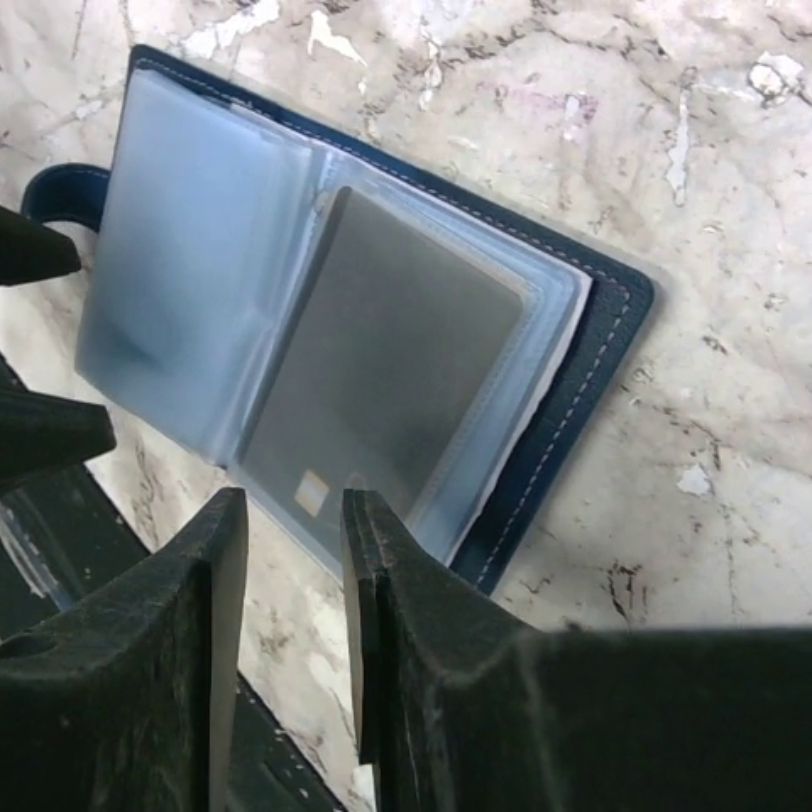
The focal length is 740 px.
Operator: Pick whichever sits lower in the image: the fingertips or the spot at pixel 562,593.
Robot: the spot at pixel 562,593
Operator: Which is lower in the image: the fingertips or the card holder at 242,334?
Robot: the fingertips
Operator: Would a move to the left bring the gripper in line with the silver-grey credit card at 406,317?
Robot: no
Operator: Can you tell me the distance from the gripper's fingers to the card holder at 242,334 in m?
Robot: 0.066 m
